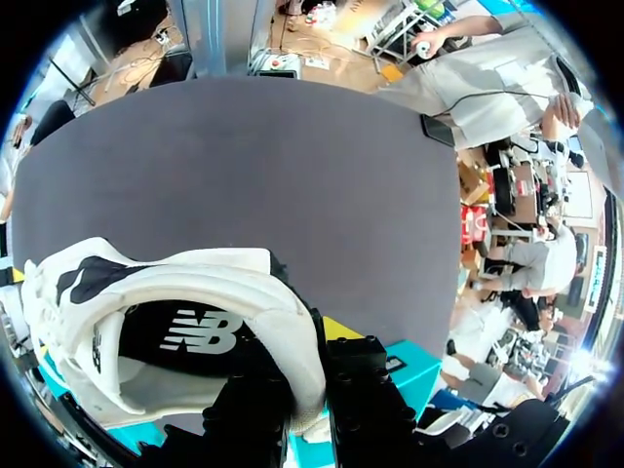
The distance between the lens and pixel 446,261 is 51.2 cm.
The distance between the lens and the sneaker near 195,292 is 6.8 cm.
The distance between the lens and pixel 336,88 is 38.3 cm.
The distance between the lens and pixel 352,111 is 39.7 cm.
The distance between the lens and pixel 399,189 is 44.2 cm.
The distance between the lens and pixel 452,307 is 54.8 cm.
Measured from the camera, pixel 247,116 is 33.4 cm away.
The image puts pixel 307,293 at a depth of 38.8 cm.
